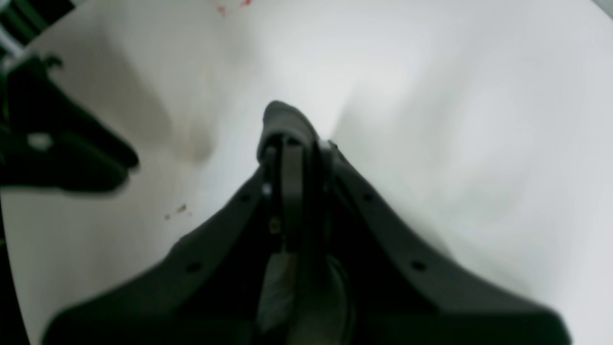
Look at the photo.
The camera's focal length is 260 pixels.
Where along the depth axis is the point at (x=160, y=161), counting from the camera? Reply in plain English.
About 11.5 inches.

What distance is there between the point at (x=482, y=151) and the point at (x=339, y=123)? Reply in plain English.
~5.4 inches

So how far away from us is the point at (x=22, y=276) in this picture? Reply in plain English.
Roughly 10.4 inches.

What distance is there between the point at (x=181, y=209) and the point at (x=154, y=125)? Reply in plain English.
It comes to 4.8 inches.

Could you work out the distance between the point at (x=160, y=161) and the point at (x=512, y=33)? Reply in plain English.
roughly 16.5 inches

Quick one: depth of the point at (x=339, y=123)? Reply in plain English.
11.0 inches.

Are the camera and the point at (x=154, y=125) separated by more than 18 inches? Return a boolean.
False

What distance separates the point at (x=512, y=33) from the camera? Reply in plain English.
11.6 inches, roughly.

